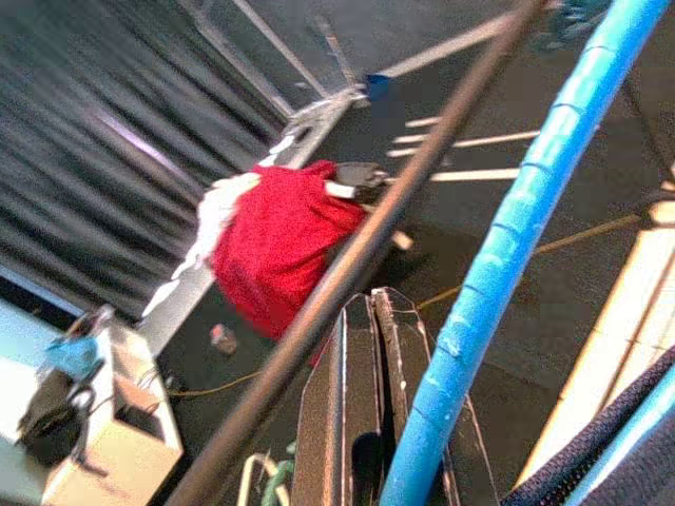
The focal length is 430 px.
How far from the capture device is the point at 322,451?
6.3 centimetres

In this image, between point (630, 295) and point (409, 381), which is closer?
point (409, 381)

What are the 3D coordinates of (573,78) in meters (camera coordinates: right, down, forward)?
(0.033, -0.025, 0.061)

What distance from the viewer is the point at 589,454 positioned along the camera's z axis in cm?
9.6

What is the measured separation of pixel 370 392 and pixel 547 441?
40.21 inches

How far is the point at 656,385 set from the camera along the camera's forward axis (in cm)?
10.8

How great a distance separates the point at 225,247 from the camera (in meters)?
1.553

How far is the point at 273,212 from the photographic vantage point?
142.9 centimetres

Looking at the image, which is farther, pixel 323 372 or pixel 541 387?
pixel 541 387

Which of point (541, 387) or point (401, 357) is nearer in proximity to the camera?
point (401, 357)

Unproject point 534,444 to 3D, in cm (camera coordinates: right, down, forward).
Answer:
(41.8, 41.6, 92.1)

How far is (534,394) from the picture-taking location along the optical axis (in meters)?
0.979

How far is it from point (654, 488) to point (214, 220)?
5.444ft

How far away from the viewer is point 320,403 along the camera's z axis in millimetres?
71

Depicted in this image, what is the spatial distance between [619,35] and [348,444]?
0.227 ft

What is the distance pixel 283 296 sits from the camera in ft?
4.088

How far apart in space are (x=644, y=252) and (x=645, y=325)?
0.636ft

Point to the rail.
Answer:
(358,254)
